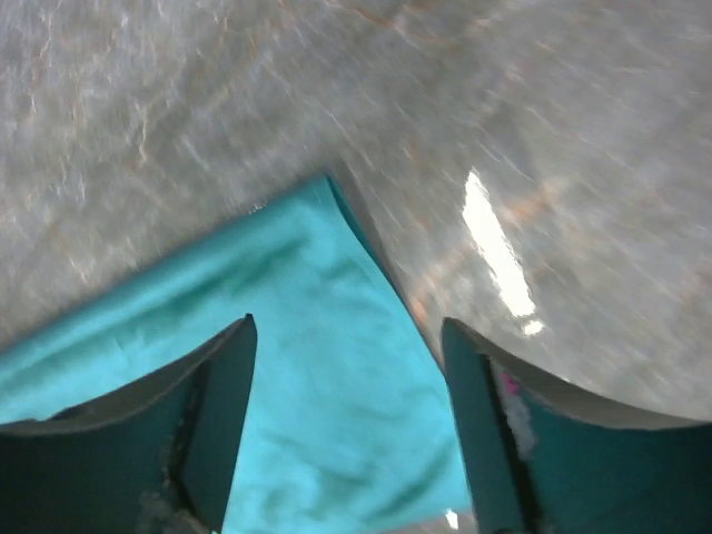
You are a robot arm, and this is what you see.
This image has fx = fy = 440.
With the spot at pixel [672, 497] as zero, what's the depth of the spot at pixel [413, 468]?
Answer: 23.8 centimeters
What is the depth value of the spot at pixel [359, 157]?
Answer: 21.0 centimeters
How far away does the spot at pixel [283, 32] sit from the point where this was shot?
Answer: 19.2 centimeters
